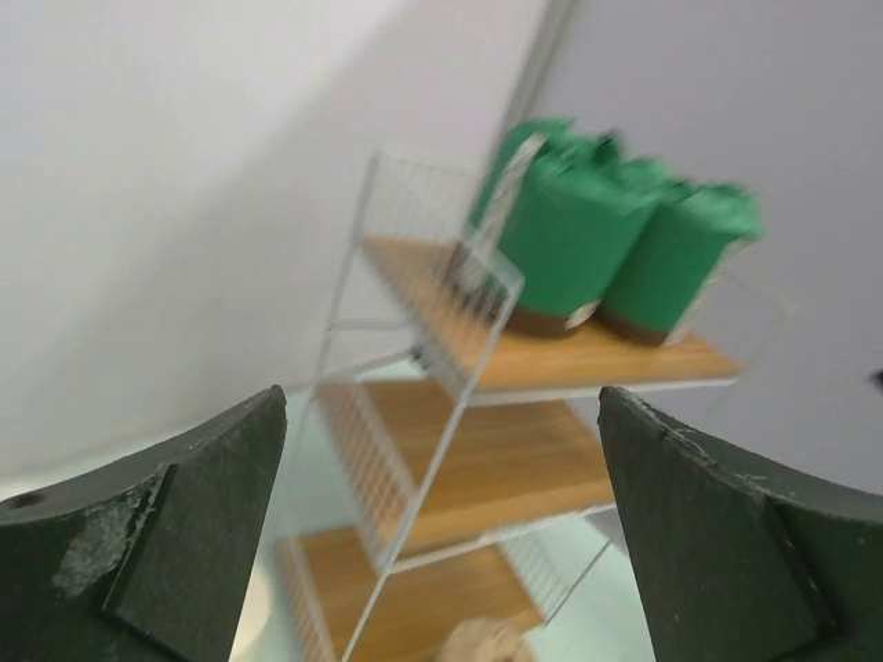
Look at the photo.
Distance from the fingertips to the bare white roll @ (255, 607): 42 cm.
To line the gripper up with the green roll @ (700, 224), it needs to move 18 cm right.
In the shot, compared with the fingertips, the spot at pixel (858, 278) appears higher.
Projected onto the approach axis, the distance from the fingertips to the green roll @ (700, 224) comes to 22 cm.
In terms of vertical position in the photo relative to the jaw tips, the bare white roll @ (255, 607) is further down.
